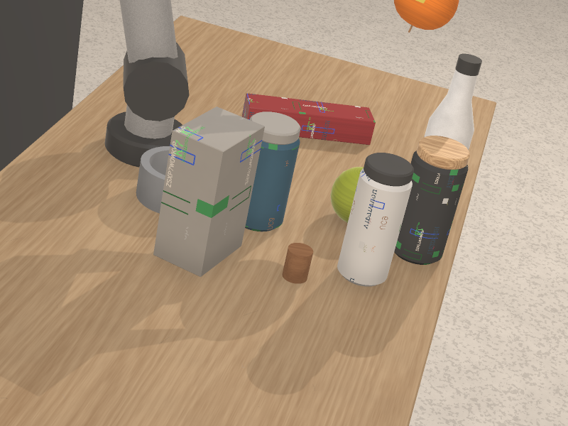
Answer this for the image: the spot at pixel <418, 50> closer to the camera than the spot at pixel <277, 270>? Reply YES or NO.
NO
Which is closer: the spot at pixel <452, 62>, the box at pixel <317, 118>?
Going with the box at pixel <317, 118>.
what is distance of the jar at pixel <432, 199> to the camera
In centimeters, please. Roughly is fine.
I'd estimate 139 centimeters.
Work out how far the spot at pixel <63, 292> is from the spot at pixel <418, 50>. In centimeters, please. Roughly is fine.
It comes to 285 centimeters.
In this image, is the cylinder at pixel <297, 263> over 300 centimeters away from the camera? Reply YES or NO.
NO
